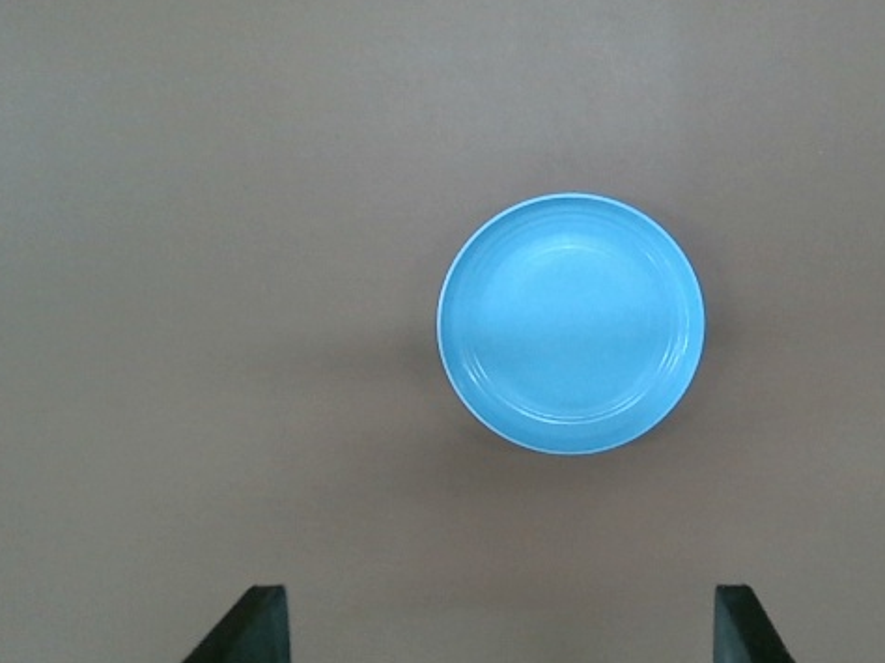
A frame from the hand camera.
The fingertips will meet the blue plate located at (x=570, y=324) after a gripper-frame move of 0.026 m right, 0.031 m up and 0.393 m forward.
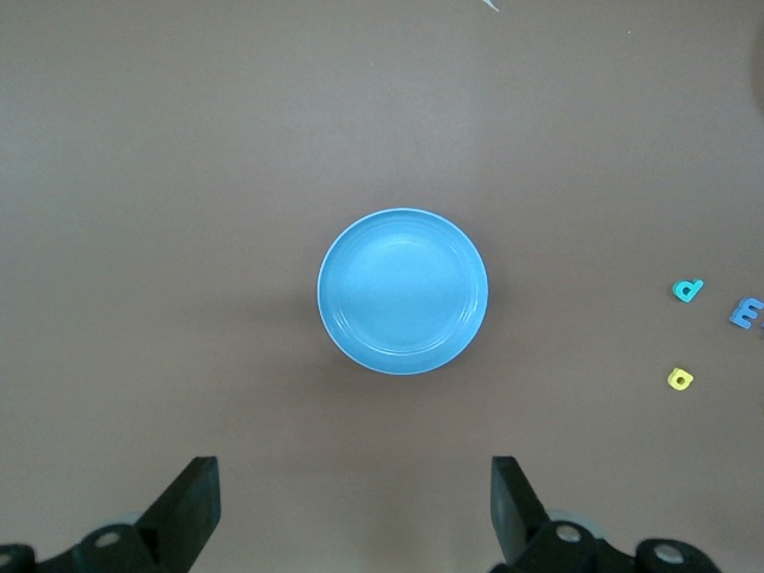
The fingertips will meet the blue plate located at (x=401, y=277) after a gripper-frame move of 0.029 m right, 0.045 m up and 0.392 m forward.
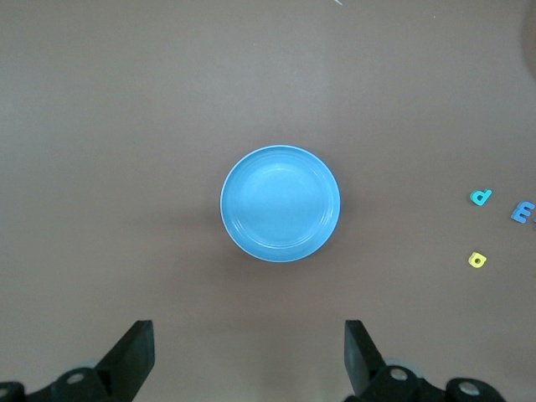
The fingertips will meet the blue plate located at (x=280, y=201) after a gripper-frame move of 0.026 m right, 0.033 m up and 0.393 m forward.
